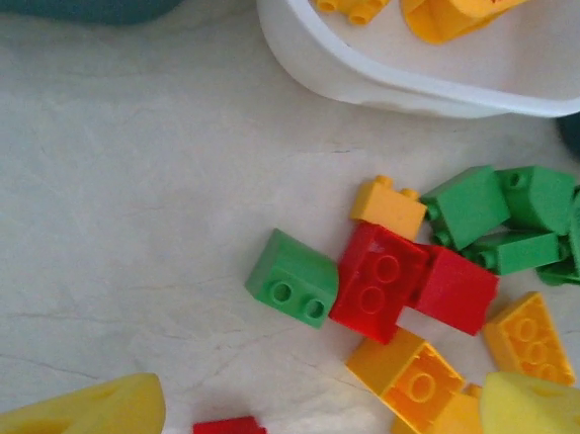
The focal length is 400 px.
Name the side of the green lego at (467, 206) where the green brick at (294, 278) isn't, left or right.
right
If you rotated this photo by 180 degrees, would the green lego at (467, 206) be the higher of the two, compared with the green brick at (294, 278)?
no
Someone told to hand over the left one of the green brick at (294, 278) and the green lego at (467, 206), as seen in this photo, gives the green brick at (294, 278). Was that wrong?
no
